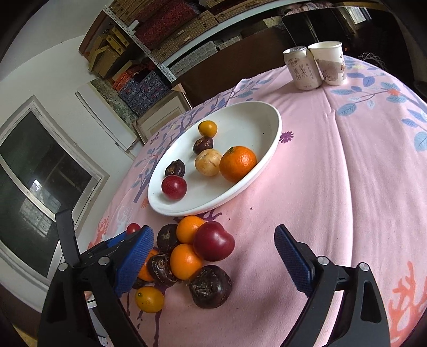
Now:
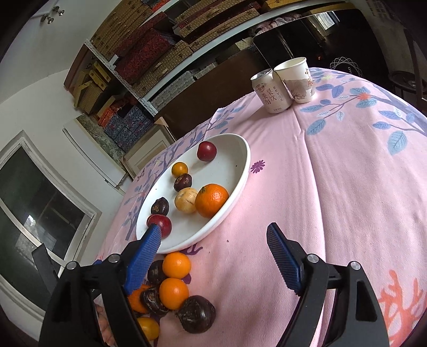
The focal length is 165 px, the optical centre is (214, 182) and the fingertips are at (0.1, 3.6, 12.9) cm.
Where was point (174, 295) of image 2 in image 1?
[186, 264]
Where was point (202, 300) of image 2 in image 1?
[219, 271]
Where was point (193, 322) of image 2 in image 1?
[207, 296]
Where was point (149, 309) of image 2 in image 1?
[156, 278]
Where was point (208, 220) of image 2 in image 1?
[231, 185]
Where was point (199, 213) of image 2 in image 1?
[223, 175]
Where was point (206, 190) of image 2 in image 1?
[235, 151]
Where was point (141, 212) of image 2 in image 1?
[154, 174]
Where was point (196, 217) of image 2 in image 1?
[216, 181]
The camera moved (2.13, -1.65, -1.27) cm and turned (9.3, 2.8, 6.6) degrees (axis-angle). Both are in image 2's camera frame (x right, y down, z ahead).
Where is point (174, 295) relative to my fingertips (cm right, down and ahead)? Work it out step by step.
Match in image 1: (186, 264)
Lens distortion: too large to triangulate
Depth by eye: about 14.7 cm
Right of the camera: about -4.5 cm
Down from the camera: about 12.6 cm
Offset = (right, down, depth) - fingertips = (-4.5, 12.6, 14.7) - (0.1, 3.6, 12.9) = (-4.6, 9.0, 1.8) cm
Between the fingers? no
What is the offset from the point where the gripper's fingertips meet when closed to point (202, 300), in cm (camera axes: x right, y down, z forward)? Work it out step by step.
Match in image 1: (219, 271)
Lens distortion: too large to triangulate
Depth by eye: about 13.5 cm
Right of the camera: about -1.2 cm
Down from the camera: about 11.9 cm
Offset = (right, down, depth) - fingertips = (-1.2, 11.9, 13.5) - (0.1, 3.6, 12.9) = (-1.3, 8.3, 0.6) cm
Between the fingers? no
